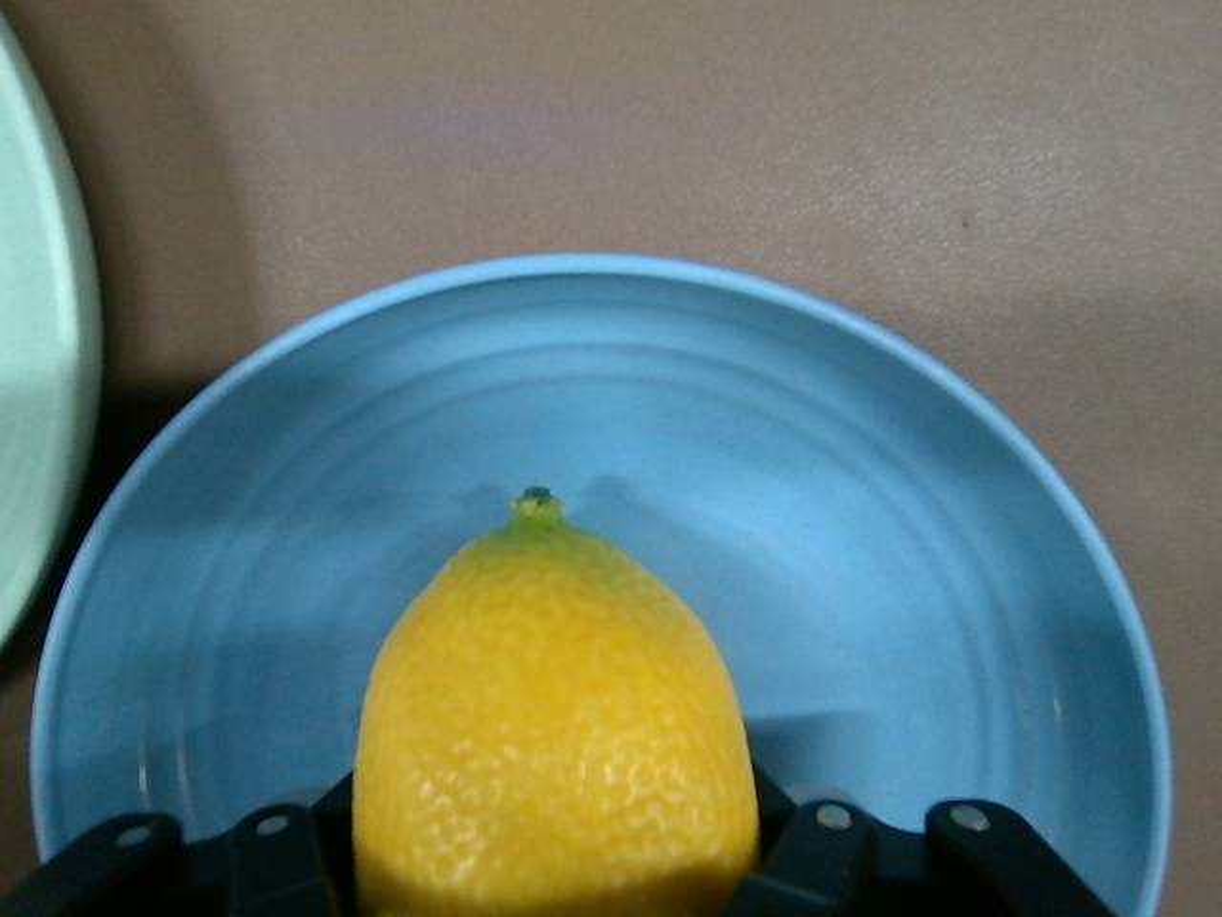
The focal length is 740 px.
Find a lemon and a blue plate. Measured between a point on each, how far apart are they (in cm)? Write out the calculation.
Lemon: at (554, 763), depth: about 9.0 cm
Blue plate: at (913, 600), depth: about 13.4 cm
Offset in the image plane: about 6.3 cm
Depth offset = 13.4 - 9.0 = 4.4 cm
Straight-line distance = sqrt(offset in the image plane^2 + depth offset^2) = sqrt(6.3^2 + 4.4^2) = 7.7 cm
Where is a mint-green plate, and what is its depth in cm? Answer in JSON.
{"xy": [48, 281], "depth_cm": 11.5}
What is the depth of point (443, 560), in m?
0.14
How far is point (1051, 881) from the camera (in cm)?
8.8
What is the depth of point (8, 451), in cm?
12.2
